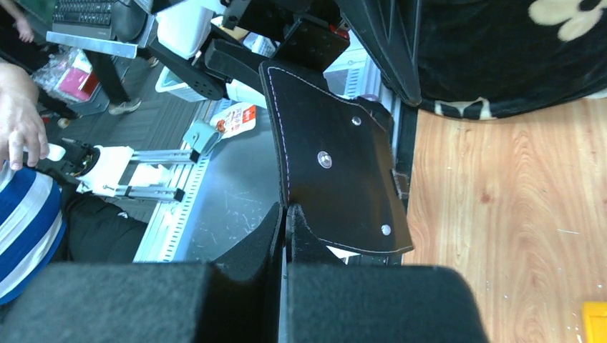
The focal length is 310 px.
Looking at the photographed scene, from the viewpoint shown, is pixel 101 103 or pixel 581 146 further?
pixel 101 103

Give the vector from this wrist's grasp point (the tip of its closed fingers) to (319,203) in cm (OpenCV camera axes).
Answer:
(1.5, -0.3, 0.4)

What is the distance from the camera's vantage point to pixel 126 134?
8.695 ft

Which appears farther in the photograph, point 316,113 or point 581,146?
point 581,146

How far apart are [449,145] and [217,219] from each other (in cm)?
49.2

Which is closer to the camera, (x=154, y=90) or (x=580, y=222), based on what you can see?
(x=580, y=222)

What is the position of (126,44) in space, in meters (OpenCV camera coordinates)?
(-0.273, -0.196, 0.478)

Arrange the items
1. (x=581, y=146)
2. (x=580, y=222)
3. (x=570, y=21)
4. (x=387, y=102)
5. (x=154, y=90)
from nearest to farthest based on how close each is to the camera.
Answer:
(x=570, y=21), (x=580, y=222), (x=581, y=146), (x=387, y=102), (x=154, y=90)

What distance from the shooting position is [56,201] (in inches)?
33.34

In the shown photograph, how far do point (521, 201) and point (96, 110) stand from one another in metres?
3.650

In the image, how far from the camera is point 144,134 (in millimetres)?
2514

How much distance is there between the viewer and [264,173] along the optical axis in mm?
687

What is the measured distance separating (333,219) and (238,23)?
0.533 ft

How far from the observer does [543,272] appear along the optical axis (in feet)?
1.328

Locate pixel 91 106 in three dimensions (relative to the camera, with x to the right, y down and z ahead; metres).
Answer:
(-2.109, -0.641, 3.072)

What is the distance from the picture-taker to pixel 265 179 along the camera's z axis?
0.678m

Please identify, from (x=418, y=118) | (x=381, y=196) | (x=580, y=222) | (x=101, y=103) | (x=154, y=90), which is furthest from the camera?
(x=101, y=103)

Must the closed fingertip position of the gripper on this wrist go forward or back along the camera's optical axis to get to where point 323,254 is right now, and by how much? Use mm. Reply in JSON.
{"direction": "back", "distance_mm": 64}

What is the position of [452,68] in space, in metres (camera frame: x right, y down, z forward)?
(0.238, -0.159, 0.479)

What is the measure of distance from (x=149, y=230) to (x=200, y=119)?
1.068ft

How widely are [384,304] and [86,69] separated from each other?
150.25 inches

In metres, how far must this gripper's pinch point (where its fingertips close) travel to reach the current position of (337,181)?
0.034

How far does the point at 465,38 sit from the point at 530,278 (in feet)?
1.109

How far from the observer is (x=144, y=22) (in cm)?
46.9

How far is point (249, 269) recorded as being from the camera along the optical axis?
70 millimetres

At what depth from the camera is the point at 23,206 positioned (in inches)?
30.24

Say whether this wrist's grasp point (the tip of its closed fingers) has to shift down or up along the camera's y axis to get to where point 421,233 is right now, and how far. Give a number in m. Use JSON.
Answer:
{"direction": "down", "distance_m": 0.083}
